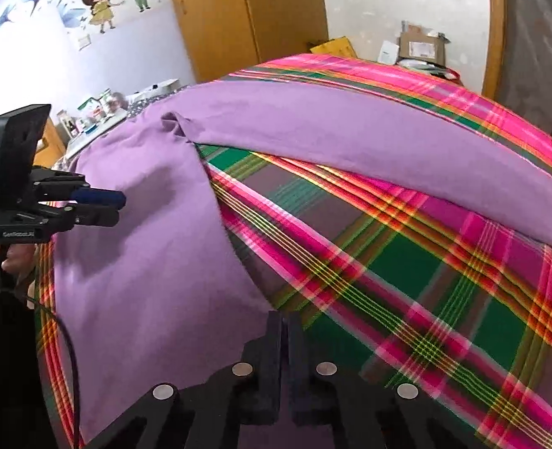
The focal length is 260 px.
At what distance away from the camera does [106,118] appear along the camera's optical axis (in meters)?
1.156

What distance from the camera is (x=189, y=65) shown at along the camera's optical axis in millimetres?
1595

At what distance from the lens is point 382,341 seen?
118 mm

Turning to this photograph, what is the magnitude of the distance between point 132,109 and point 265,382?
873 millimetres

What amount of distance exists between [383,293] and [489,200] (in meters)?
0.135

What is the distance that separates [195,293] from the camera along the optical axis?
0.153 m

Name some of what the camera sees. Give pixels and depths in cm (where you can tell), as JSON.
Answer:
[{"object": "purple garment", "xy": [143, 256], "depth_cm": 18.6}, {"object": "wardrobe", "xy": [247, 15]}, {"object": "cluttered side table", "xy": [97, 107], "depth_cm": 117.2}, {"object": "wrinkled fork", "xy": [176, 123], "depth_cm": 30.6}]

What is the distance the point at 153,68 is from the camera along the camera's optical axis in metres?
1.432

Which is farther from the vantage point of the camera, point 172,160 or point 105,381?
point 172,160

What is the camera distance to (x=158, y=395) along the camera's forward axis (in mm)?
58

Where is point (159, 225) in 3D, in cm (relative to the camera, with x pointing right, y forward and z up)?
(-10.2, 20.7, 0.1)

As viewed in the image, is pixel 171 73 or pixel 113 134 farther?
pixel 171 73

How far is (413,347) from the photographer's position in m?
0.111

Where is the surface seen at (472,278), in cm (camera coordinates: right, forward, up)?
(12.7, 12.7, -3.2)

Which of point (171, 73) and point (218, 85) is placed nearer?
point (218, 85)

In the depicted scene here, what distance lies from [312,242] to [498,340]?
141mm

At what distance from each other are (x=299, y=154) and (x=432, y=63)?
114.0cm

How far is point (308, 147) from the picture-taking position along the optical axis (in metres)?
0.239
